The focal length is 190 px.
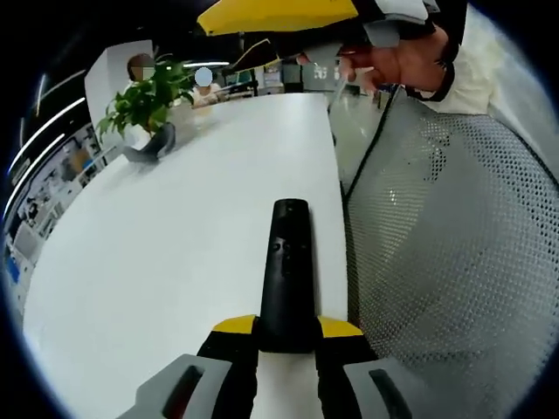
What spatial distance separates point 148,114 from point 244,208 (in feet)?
1.601

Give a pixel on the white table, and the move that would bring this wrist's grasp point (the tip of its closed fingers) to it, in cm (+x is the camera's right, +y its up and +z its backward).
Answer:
[175,245], offset (-12.8, 2.7, -5.9)

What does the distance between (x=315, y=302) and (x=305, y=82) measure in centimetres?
575.1

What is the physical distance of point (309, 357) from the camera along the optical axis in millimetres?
105

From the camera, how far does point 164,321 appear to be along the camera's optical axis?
121mm

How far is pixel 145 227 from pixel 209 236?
0.404 feet

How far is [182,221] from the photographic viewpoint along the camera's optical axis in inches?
8.30

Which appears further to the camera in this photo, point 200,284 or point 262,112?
point 262,112

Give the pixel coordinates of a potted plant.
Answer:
(143,100)

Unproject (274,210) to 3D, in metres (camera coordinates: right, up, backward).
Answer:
(-0.014, 0.014, -0.179)

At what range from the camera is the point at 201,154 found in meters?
0.365

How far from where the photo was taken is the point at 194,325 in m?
0.122

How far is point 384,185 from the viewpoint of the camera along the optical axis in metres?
0.167

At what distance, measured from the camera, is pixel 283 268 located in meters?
0.125

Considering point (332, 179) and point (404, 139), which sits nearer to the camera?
point (404, 139)

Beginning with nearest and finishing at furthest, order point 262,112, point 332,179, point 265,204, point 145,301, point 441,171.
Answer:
point 441,171 → point 145,301 → point 265,204 → point 332,179 → point 262,112

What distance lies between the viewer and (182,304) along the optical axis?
135 mm

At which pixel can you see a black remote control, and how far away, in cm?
[288,266], 12.6 cm

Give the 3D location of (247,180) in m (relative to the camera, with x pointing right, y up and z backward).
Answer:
(-0.061, 0.066, -0.262)
